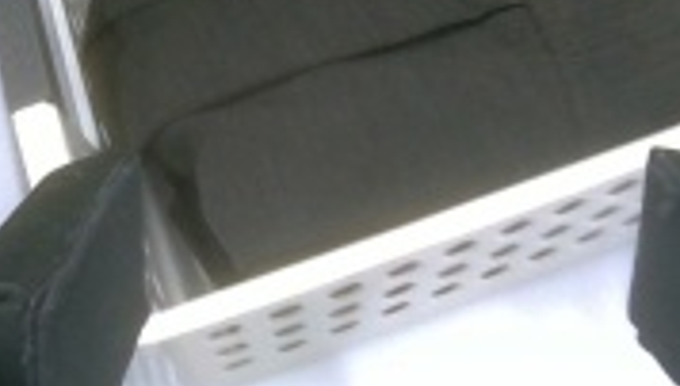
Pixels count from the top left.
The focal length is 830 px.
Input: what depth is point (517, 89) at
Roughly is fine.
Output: Close to 21 centimetres.
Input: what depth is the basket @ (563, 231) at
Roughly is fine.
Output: Close to 23 centimetres.
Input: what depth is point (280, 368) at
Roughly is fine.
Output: Close to 24 centimetres.
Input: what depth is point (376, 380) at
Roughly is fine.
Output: Close to 24 centimetres.
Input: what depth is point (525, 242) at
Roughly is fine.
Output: Close to 22 centimetres.
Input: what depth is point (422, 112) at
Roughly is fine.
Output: Close to 21 centimetres.
